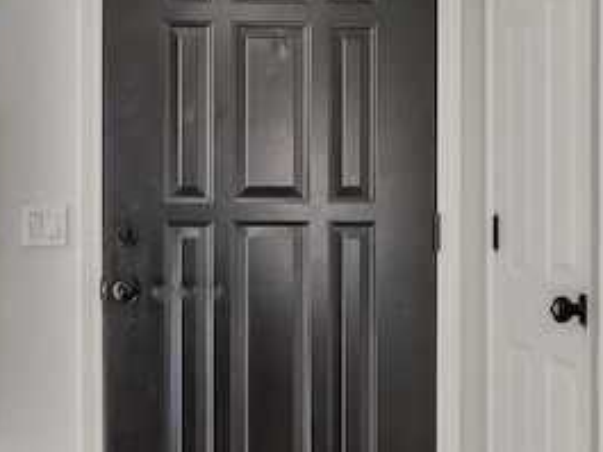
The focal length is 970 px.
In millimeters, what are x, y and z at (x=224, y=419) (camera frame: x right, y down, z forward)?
(-221, 550, 2731)

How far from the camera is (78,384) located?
8.82 ft

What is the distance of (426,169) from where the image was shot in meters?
2.77

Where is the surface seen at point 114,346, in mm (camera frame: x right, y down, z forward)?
(-530, 343, 2724)

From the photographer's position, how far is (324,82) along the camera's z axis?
9.05ft

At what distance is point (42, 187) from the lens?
2.71 m

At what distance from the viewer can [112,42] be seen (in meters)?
2.73

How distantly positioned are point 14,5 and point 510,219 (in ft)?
4.87

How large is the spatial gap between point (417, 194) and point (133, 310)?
874 mm

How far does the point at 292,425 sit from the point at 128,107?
3.33ft

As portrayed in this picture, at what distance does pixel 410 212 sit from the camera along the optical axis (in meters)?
2.77

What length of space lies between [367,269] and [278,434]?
54 cm

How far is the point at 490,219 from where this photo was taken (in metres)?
2.70

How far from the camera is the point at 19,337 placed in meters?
2.70

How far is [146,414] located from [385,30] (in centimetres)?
128

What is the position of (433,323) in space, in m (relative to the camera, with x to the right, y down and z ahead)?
(0.38, 0.28, 2.77)

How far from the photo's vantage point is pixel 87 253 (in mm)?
2707

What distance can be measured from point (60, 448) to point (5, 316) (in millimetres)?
403
